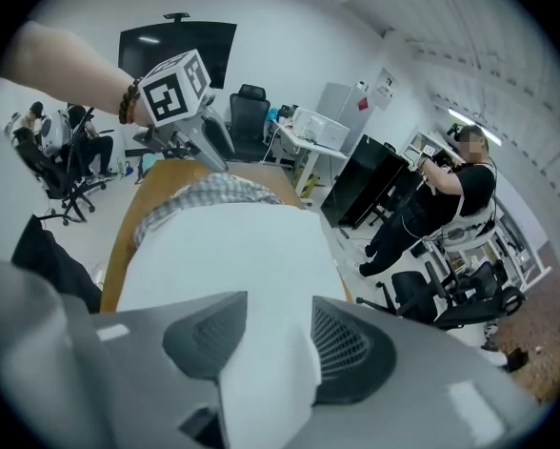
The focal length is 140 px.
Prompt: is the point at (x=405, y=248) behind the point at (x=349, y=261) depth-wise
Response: no

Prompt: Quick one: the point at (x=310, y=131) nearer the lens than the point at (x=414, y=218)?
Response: no

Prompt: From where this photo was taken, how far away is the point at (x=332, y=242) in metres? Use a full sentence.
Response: Looking through the camera, the point at (x=332, y=242) is about 1.48 m away.

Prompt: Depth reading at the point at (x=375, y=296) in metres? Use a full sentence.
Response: The point at (x=375, y=296) appears at a camera distance of 1.15 m.

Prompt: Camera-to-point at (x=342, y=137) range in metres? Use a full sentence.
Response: The depth of the point at (x=342, y=137) is 1.24 m.

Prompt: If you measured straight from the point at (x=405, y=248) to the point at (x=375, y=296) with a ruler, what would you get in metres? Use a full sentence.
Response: The vector from the point at (x=405, y=248) to the point at (x=375, y=296) has a length of 0.57 m.

